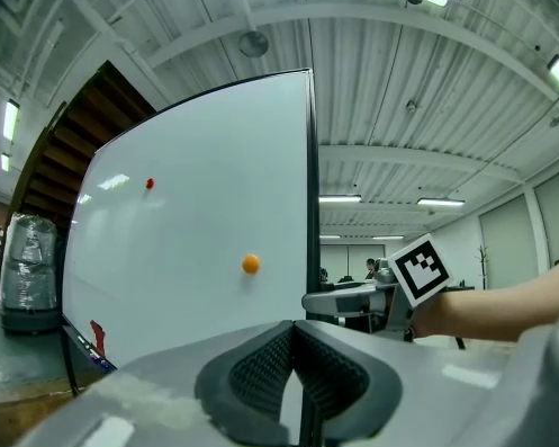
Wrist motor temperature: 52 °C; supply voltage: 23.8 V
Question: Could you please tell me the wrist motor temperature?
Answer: It is 52 °C.

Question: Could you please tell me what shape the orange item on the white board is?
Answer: It is round.

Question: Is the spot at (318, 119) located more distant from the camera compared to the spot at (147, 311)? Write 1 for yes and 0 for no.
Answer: 1

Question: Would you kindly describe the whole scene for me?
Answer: The view is of an indoor room with a corrugated white ceiling and bright strip lights. A large white board stands in front of the dark gripper, with a few small coloured items on it. To the right, a person's arm is visible near a device with a black and white square marker.

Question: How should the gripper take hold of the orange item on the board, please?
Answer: Gently, by its opposite edges.

